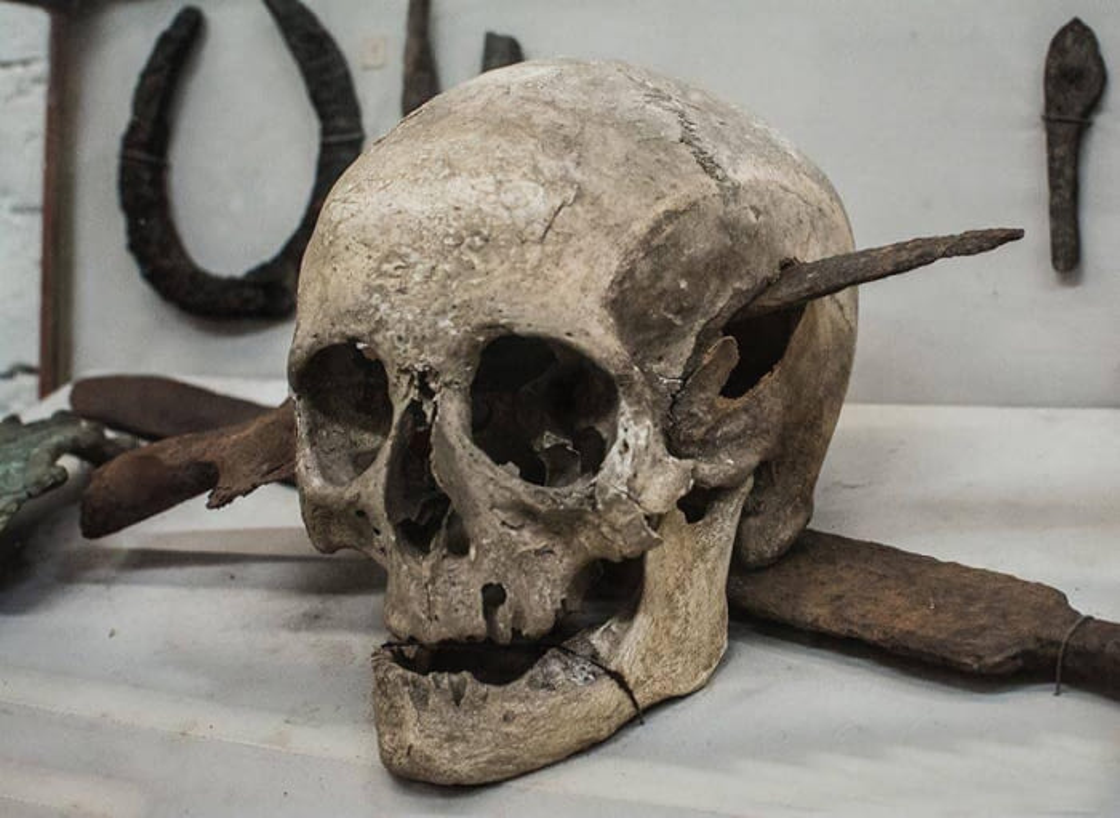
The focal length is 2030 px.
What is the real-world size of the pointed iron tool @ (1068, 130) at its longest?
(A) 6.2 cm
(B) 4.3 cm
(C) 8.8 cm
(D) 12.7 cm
C
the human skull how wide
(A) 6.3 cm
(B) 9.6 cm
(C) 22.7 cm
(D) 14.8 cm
D
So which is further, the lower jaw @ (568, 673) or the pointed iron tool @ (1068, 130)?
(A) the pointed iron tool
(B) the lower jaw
A
